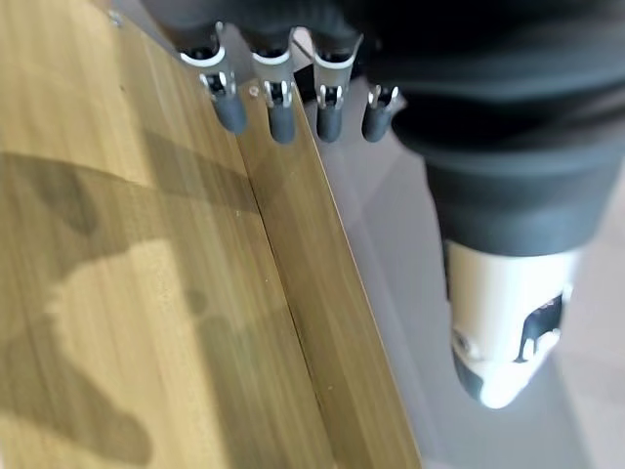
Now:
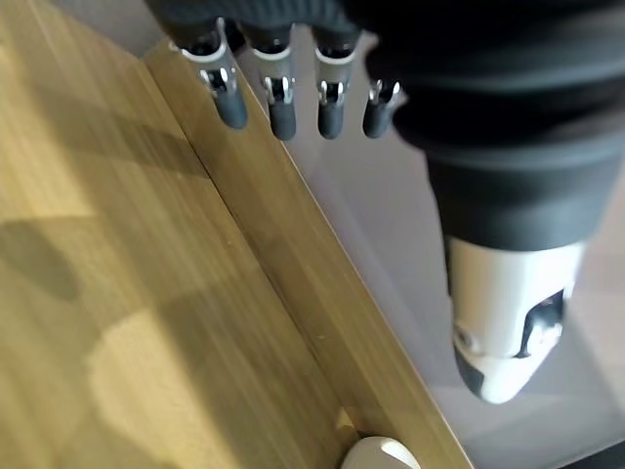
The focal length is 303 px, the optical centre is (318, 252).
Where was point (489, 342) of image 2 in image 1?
on the gripper
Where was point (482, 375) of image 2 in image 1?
on the gripper
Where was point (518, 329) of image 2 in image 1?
on the gripper
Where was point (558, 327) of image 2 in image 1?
on the gripper
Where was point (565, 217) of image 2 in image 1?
on the gripper
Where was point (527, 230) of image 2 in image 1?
on the gripper
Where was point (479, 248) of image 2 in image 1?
on the gripper
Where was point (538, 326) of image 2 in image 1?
on the gripper
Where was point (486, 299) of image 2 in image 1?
on the gripper
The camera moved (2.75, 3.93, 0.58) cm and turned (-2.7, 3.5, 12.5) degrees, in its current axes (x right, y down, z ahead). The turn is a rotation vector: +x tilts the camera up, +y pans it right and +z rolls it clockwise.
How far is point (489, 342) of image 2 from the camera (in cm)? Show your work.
Match in image 1: it moves with the camera, so can't triangulate
Depth by eye ≈ 9.2 cm
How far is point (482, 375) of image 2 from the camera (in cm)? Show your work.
Match in image 1: it moves with the camera, so can't triangulate
Depth by eye ≈ 10.5 cm
